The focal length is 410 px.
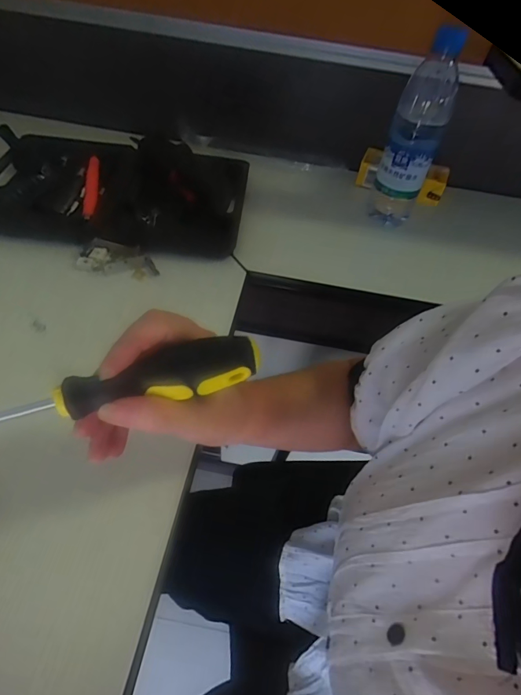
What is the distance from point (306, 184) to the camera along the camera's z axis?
62.7cm

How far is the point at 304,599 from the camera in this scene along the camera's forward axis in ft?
1.545

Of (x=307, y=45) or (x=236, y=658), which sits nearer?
(x=236, y=658)

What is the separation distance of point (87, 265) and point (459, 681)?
481 millimetres

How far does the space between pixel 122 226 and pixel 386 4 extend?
359 millimetres

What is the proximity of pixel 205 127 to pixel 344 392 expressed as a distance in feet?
1.619

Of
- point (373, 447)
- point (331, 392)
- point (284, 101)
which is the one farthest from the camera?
point (284, 101)

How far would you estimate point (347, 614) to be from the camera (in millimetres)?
266

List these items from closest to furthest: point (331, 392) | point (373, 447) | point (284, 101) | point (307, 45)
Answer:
1. point (373, 447)
2. point (331, 392)
3. point (307, 45)
4. point (284, 101)

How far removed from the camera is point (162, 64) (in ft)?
1.829

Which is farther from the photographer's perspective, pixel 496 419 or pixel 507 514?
pixel 496 419

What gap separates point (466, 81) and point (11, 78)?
2.280 feet

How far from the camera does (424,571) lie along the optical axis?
241 mm

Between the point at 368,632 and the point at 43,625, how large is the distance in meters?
0.212

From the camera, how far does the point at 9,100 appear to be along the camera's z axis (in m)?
0.692

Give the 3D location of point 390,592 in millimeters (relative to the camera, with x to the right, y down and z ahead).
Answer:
(81, 152, 252)

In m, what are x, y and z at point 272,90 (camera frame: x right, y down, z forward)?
(0.019, -0.396, 0.624)

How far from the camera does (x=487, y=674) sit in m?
0.199

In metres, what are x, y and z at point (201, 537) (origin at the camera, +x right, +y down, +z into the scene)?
(-0.081, 0.261, 0.557)

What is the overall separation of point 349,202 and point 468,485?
0.475 metres

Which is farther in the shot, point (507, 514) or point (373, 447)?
point (373, 447)

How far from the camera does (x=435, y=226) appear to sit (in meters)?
0.593

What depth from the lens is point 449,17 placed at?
0.414m
